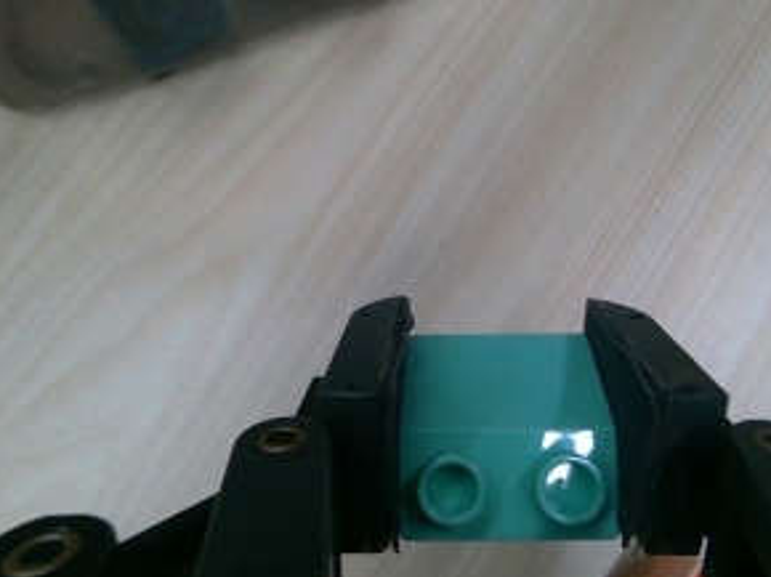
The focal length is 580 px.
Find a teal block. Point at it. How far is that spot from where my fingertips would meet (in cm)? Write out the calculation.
Where the fingertips would meet: pixel (497, 357), depth ~ 11.4 cm
Teal block: pixel (506, 440), depth ~ 8.5 cm
Ahead = object depth - fingertip depth = 8.5 - 11.4 = -2.9 cm
Right of the fingertips ~ -0.1 cm
Down from the fingertips ~ 1.0 cm
Distance = sqrt(ahead**2 + right**2 + down**2) = sqrt((-2.9)**2 + (-0.1)**2 + 1.0**2) = 3.1 cm
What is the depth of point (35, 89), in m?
0.167
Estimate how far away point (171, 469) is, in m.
0.151
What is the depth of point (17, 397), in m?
0.157
